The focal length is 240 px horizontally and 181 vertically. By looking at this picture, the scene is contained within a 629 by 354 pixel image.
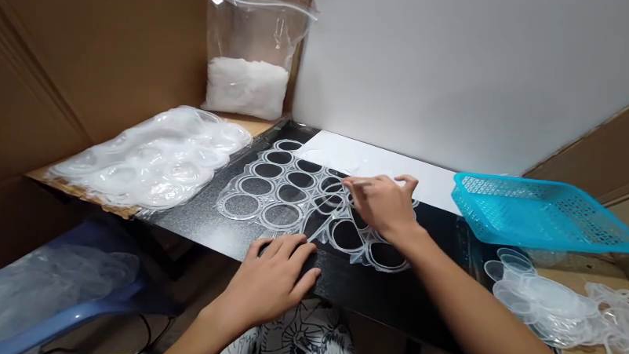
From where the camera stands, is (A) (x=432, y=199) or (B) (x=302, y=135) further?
(B) (x=302, y=135)

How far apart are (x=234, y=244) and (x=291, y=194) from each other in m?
0.16

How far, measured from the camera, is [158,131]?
1.405ft

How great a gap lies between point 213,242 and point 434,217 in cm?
40.8

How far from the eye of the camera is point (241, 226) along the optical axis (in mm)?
381

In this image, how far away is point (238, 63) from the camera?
51.4cm

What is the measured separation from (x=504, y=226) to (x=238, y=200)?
51.9cm

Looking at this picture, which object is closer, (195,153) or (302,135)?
(195,153)

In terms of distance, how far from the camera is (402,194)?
35.1 centimetres

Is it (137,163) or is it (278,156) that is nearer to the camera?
(137,163)

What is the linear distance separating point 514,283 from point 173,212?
21.85 inches

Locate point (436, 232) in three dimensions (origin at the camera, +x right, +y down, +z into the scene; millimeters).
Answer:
(226, 137, 460)

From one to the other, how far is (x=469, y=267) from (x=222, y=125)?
598 millimetres

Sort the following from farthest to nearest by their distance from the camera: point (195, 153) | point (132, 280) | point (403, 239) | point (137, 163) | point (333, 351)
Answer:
1. point (132, 280)
2. point (195, 153)
3. point (137, 163)
4. point (333, 351)
5. point (403, 239)

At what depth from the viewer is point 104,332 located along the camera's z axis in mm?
729

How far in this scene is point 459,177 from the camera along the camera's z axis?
0.53 m

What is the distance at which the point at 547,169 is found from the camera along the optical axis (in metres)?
0.56

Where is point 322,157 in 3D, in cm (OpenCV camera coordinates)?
(1.7, -6.1, 57.6)

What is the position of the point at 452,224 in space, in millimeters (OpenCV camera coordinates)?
(267, 124, 480)

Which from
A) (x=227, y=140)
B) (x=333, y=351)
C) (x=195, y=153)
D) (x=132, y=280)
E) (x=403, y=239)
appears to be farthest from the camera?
(x=132, y=280)

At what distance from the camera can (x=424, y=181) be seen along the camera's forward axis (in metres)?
0.59

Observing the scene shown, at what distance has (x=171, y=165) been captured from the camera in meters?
0.42

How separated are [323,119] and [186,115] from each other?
0.34 meters
